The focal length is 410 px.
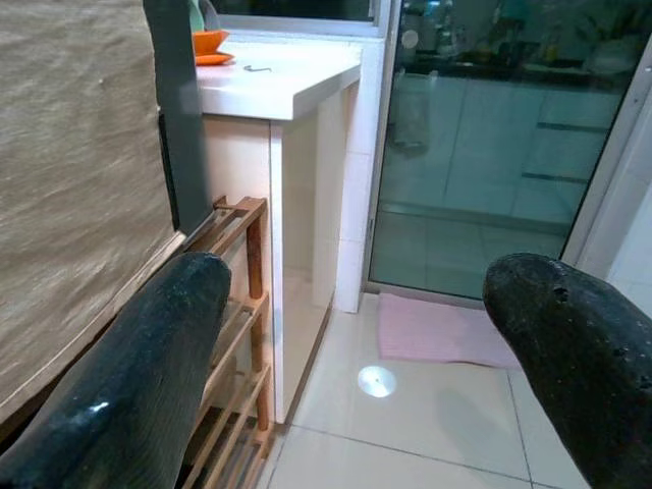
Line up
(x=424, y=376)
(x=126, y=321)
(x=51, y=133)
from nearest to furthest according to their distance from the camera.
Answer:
(x=126, y=321) → (x=51, y=133) → (x=424, y=376)

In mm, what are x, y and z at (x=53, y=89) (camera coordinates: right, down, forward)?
(-174, -97, 264)

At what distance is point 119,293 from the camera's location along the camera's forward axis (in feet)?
1.14

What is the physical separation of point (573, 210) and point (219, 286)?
1.25 meters

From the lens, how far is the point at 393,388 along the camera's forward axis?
102.0 cm

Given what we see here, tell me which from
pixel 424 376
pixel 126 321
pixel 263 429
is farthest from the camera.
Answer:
pixel 424 376

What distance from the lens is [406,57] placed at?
1.04 meters

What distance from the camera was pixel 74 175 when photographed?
0.29 metres

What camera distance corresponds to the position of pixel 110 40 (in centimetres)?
30.4

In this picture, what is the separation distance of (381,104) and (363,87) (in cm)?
7.3

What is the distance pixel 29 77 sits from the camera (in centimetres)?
24.8

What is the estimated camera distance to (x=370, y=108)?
0.99 m

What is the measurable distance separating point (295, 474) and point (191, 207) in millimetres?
665

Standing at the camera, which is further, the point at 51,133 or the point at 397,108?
the point at 397,108

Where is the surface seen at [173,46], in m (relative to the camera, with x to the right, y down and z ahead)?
(-0.142, -0.184, 0.389)

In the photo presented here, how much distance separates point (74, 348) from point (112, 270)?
0.214 ft

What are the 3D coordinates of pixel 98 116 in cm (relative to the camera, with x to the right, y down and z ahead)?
(-16.7, -9.1, 30.3)

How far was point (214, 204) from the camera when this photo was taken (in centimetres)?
63.0

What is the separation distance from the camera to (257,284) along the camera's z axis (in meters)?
0.70

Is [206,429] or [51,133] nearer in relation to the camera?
[51,133]

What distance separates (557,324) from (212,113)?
1.923 ft

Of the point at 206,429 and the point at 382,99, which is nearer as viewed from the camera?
the point at 206,429

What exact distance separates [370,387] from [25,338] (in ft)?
2.85
